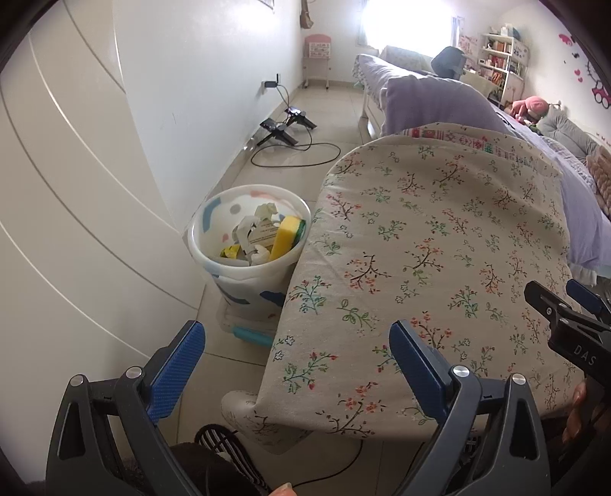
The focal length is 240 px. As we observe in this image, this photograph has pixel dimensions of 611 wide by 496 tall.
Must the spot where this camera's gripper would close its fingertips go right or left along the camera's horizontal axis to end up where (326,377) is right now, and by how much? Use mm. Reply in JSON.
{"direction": "right", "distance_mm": 25}

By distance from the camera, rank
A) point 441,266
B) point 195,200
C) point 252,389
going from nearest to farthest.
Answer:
point 441,266 → point 252,389 → point 195,200

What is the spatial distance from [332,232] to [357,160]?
18.7 cm

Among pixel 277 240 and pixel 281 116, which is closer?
pixel 277 240

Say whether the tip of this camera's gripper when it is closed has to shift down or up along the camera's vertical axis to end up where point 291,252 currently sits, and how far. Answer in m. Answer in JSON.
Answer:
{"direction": "up", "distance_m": 0.041}

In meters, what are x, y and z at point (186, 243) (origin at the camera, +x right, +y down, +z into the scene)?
(-0.341, -0.043, 0.655)

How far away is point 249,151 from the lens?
106.2 cm

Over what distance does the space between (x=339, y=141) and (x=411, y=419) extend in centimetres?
133.9

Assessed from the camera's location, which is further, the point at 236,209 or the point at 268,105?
the point at 268,105

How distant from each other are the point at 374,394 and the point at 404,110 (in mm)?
448

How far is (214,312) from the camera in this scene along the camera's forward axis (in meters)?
0.569

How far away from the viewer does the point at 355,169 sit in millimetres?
395

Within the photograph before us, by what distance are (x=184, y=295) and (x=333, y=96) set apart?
240.2 centimetres

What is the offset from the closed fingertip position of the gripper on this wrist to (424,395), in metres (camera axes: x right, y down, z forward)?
(0.046, 0.015, -0.065)

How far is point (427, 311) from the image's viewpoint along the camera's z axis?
23.0 cm

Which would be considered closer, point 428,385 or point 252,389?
point 428,385

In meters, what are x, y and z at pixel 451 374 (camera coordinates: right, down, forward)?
(0.053, 0.041, 0.061)

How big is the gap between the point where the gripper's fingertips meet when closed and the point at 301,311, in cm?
10.5

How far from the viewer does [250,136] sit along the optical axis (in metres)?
1.068

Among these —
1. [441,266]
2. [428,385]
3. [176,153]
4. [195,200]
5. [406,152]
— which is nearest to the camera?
[428,385]

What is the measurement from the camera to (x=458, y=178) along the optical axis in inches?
13.06

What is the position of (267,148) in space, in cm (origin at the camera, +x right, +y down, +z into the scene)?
(-16.5, -57.4, 114.2)

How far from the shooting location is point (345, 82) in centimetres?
237.1

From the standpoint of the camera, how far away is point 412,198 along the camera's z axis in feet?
1.154

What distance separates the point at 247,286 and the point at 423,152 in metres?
0.372

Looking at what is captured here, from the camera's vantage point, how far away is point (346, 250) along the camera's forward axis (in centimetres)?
28.3

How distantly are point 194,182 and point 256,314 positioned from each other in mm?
489
